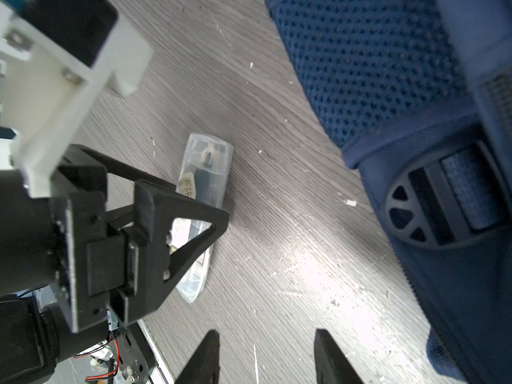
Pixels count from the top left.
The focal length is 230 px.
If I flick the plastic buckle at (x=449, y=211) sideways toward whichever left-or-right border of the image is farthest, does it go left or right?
left
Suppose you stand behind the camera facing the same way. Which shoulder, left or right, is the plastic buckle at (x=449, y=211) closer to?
right
